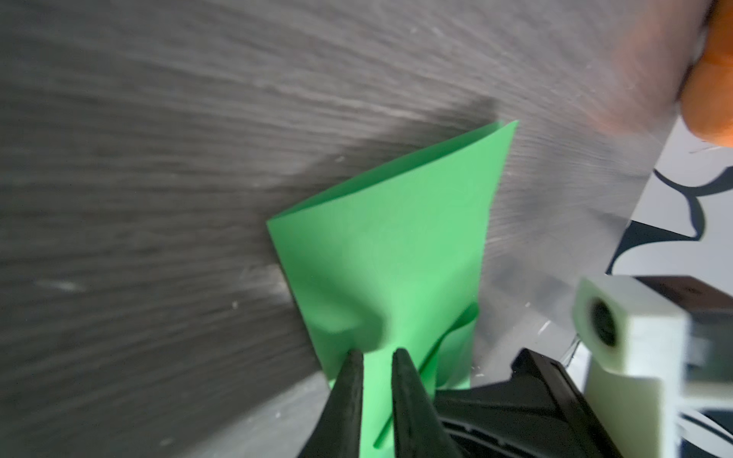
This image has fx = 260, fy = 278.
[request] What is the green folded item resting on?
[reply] A grey wood-grain surface
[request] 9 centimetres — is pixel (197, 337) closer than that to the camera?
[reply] yep
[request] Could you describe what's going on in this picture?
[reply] A folded piece of green paper sits on a grey, wood-grained surface, with dark gripper fingers reaching in at the bottom edge. On the right are white and black mechanical parts, a white area with a bold black pattern, and part of a rounded orange object in the top corner.
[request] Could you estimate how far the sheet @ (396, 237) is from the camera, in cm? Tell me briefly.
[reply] Maybe 8.8 centimetres.
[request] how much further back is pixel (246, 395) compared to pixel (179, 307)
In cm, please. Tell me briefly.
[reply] 2.0 centimetres.
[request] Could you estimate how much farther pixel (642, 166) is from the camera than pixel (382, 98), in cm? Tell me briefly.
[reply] Depth difference is 28.6 centimetres.
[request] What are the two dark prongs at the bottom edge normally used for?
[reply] They are gripper fingers, used for grasping and holding objects.
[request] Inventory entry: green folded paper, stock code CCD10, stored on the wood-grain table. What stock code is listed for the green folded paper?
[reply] CCD10
